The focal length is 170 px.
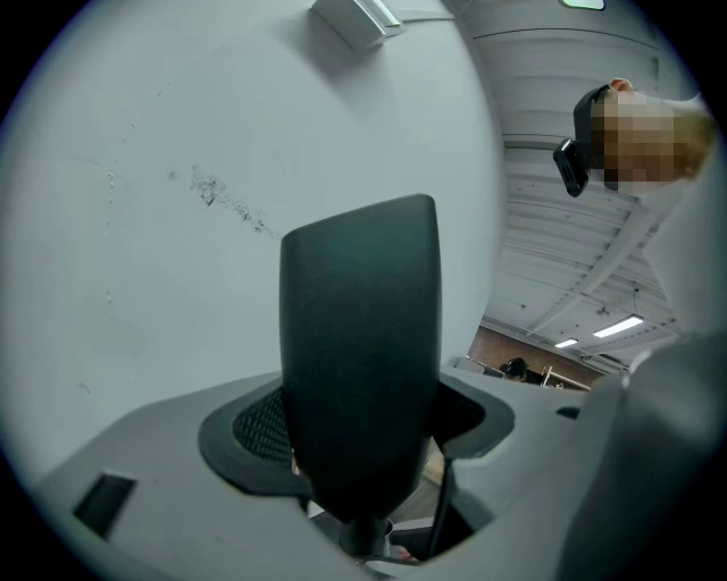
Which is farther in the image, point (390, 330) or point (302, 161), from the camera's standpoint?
point (302, 161)

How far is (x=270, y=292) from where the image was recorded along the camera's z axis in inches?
5.55

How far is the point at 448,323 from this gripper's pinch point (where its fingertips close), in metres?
0.592

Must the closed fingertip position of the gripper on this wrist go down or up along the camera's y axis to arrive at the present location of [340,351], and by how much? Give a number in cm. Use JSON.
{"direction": "up", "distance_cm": 2.4}

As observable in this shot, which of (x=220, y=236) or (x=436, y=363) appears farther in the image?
(x=220, y=236)

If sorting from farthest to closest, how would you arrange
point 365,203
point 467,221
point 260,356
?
point 467,221 > point 365,203 > point 260,356

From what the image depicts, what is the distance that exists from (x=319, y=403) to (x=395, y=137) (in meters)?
0.284

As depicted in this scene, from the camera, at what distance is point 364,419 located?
0.254 feet

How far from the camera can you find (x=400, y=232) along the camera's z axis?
0.246 feet

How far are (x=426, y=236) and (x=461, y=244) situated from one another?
1.576 ft

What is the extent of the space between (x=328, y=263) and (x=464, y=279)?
2.119 feet

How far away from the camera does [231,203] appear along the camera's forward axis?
0.098m

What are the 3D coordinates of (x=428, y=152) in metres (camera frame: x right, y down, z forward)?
(0.108, -0.230, 0.232)

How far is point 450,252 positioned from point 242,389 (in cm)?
46.7

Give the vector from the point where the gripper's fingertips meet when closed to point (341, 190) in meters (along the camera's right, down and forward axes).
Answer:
(-0.031, -0.153, 0.046)

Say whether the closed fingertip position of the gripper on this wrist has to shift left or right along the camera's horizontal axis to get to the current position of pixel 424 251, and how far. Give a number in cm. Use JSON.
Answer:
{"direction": "right", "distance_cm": 1.9}

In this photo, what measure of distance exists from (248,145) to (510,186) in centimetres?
216.4

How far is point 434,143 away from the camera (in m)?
0.235

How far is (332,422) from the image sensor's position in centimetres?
7.9

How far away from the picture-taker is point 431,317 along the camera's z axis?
0.076 meters

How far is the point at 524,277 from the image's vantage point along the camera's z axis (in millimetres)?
2326

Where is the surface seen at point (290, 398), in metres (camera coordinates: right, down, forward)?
(-0.041, 0.061, 0.082)

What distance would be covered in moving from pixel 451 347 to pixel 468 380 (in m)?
0.867

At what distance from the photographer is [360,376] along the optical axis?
7.9 cm

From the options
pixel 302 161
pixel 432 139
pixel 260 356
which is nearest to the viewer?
pixel 302 161

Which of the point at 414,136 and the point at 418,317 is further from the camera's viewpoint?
the point at 414,136

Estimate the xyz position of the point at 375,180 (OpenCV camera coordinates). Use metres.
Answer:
(0.013, -0.128, 0.181)
